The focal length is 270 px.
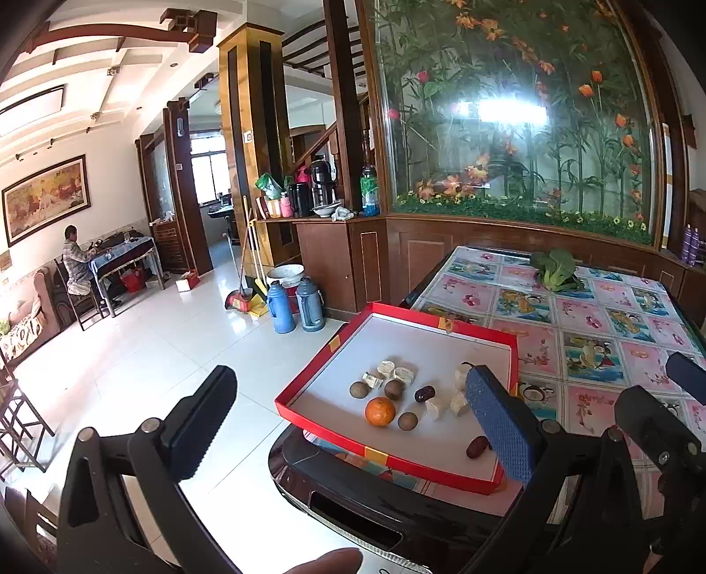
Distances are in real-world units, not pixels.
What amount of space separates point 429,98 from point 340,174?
0.768 m

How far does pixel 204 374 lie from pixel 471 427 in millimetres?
1661

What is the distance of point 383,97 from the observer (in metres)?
1.335

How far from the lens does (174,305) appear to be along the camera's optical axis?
8.060 feet

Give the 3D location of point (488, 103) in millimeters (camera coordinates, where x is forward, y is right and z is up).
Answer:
(1071, 752, 1019)

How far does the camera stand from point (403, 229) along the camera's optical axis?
62.49 inches

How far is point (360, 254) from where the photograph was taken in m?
1.688

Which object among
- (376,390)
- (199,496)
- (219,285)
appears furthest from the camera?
(219,285)

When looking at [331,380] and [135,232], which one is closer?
[331,380]

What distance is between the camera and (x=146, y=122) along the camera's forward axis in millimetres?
2629

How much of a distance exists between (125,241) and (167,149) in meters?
1.334

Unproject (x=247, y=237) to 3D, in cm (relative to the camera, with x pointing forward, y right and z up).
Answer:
(210.3, -84.5, 44.0)

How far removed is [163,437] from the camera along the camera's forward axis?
5.5 centimetres

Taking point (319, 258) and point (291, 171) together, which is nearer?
point (319, 258)

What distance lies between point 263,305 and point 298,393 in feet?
6.477

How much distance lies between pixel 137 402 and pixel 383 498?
1.774 metres

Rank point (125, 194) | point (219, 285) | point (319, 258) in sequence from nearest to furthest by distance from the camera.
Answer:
point (319, 258) < point (219, 285) < point (125, 194)

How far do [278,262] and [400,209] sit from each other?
3.681 ft

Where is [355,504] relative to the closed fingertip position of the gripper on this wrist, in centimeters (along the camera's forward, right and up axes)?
(7.1, 0.6, -17.0)

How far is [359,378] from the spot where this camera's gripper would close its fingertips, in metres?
0.236

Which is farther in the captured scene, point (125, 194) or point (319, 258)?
point (125, 194)

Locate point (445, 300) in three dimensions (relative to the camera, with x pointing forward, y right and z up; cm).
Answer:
(54.2, 19.9, -1.8)

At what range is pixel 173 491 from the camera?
0.038 metres

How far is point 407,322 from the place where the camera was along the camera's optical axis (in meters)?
0.459

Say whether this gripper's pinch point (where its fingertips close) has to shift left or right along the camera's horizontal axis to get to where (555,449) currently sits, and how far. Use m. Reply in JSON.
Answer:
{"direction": "right", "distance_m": 0.059}

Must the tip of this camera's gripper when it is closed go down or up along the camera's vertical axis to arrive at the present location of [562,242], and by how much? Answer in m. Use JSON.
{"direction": "up", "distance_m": 0.291}

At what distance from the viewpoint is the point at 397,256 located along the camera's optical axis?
1.685m
